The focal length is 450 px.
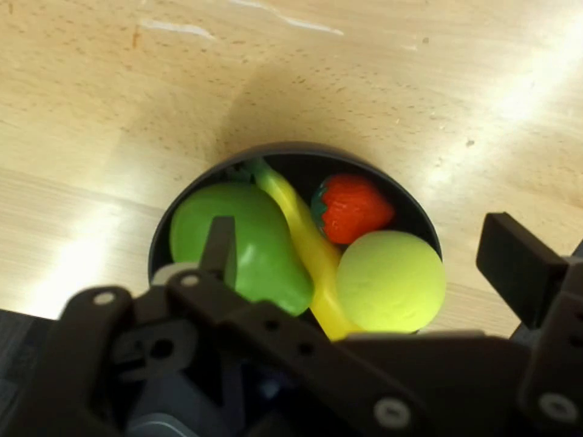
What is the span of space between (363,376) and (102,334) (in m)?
0.05

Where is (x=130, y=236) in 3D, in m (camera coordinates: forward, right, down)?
(0.328, -0.119, 0.013)

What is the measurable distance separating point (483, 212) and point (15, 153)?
13.11 inches

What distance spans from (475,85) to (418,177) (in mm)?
69

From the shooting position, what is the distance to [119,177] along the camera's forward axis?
0.31 meters

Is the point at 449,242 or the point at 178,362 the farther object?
the point at 449,242

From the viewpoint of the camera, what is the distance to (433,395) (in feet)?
0.26

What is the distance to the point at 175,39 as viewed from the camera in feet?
0.89

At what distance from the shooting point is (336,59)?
27.7 centimetres

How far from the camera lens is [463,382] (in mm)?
82

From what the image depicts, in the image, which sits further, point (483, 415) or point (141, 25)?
point (141, 25)

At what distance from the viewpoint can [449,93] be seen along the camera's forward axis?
0.949 feet

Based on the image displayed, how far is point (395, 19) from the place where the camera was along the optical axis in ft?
0.88

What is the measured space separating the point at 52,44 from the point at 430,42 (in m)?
0.23

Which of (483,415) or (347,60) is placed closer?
(483,415)

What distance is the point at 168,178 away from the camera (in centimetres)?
30.9

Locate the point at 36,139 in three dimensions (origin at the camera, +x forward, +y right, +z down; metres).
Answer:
(0.298, -0.171, -0.053)

